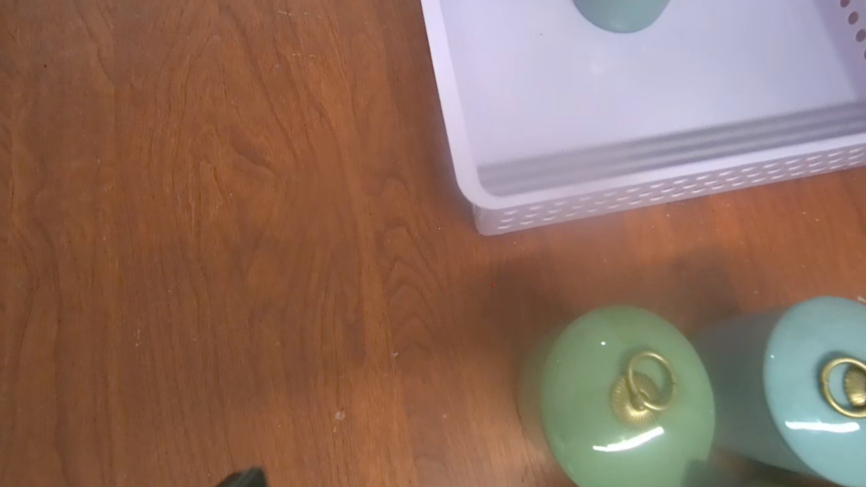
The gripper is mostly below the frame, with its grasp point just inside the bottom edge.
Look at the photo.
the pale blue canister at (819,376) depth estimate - 7.8 in
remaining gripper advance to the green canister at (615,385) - 3.1 in
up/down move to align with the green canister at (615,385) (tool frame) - 2.2 in down
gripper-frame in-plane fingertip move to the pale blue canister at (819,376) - 6.0 in right, 2.3 in down
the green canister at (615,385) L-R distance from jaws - 2.3 in right
